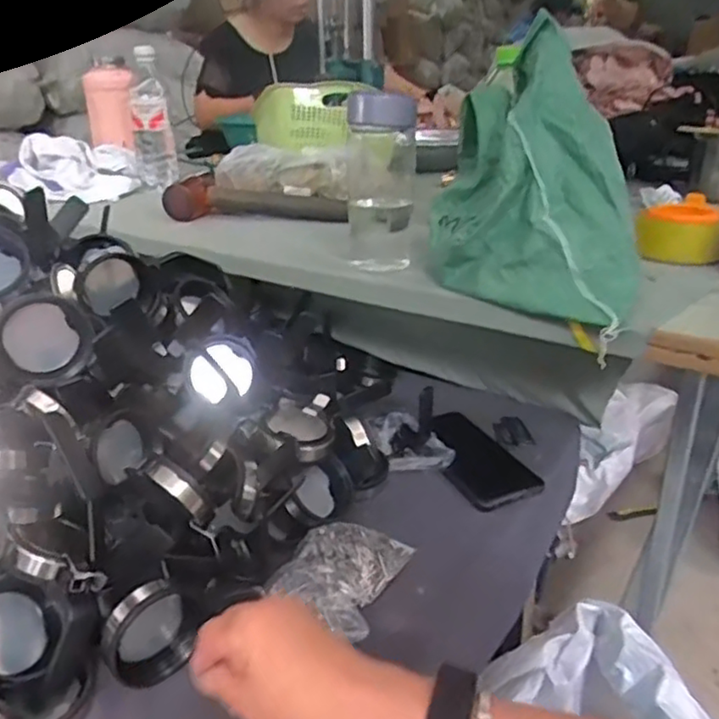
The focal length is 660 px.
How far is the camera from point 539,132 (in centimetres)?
59.2

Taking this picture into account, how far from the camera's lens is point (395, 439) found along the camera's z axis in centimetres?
69.5

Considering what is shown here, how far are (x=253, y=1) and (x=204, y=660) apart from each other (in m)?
1.732

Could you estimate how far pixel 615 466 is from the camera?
1.352 metres

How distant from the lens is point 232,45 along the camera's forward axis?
174.6 cm

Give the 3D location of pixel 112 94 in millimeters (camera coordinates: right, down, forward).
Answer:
(-440, -472, 1168)

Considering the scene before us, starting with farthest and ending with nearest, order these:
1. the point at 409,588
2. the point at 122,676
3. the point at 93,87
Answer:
the point at 93,87
the point at 409,588
the point at 122,676

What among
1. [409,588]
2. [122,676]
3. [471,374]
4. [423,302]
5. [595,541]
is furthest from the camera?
[595,541]

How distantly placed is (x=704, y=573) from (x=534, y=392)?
1.956ft

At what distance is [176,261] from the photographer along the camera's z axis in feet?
2.028

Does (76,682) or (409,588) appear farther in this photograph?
(409,588)

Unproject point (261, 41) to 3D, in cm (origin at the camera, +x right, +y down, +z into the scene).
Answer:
(-25.7, -83.6, 172.4)

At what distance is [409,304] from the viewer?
66.9 centimetres

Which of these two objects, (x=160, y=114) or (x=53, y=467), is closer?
(x=53, y=467)

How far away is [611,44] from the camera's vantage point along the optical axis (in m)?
1.683

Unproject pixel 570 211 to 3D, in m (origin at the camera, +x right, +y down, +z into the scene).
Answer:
(0.184, -0.130, 0.574)

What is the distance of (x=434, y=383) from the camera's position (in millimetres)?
856

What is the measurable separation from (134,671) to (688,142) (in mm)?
1079

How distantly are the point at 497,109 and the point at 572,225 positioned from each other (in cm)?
14.6

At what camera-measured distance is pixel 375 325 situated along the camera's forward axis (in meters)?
0.848

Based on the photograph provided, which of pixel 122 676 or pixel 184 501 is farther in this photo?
pixel 184 501

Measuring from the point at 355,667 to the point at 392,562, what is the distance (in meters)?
0.189

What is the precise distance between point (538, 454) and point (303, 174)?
48.8cm
